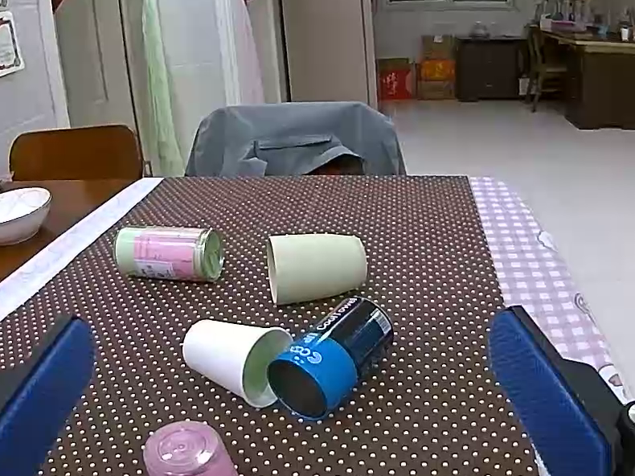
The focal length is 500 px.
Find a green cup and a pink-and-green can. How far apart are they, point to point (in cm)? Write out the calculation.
Green cup: pixel (315, 267), depth ≈ 53.1 cm
Pink-and-green can: pixel (169, 252), depth ≈ 59.5 cm
Offset across the image ≈ 17.6 cm
Depth offset = 59.5 − 53.1 = 6.4 cm
Total distance = √(offset across the image² + depth offset²) = √(17.6² + 6.4²) = 18.7 cm
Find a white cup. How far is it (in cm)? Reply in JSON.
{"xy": [228, 361], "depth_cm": 39.6}
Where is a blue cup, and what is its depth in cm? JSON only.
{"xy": [329, 357], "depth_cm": 37.7}
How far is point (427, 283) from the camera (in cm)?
56.6
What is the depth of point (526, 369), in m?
0.090
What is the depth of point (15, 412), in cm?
7.4
